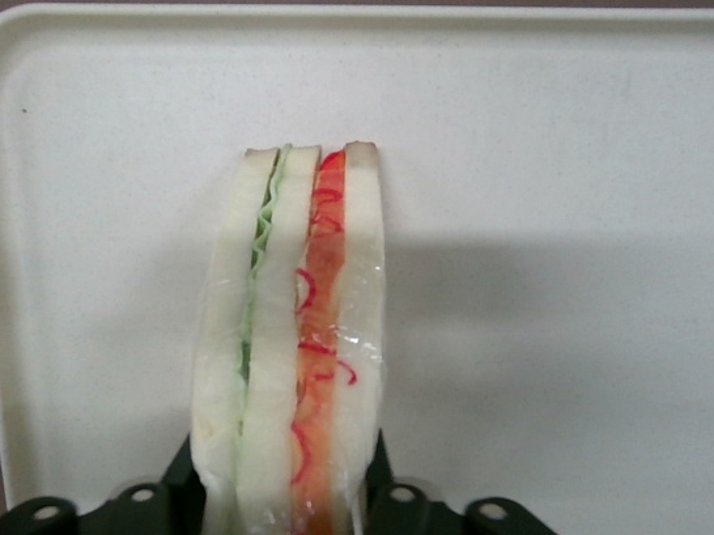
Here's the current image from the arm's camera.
### Is the cream tray at 559,164 beyond where the jaws end up after a 0.02m advance along their pointing direction?
a. Yes
b. No
a.

### What lateral and vertical jog brings the TCP onto the line toward the cream tray at 559,164?
a. left 0.096m, then up 0.093m
b. left 0.096m, then down 0.093m
c. right 0.096m, then down 0.093m
d. right 0.096m, then up 0.093m
d.

### How far laterally do the gripper fingers have to travel to be aligned with the sandwich at 294,361? Use m.
right 0.004m

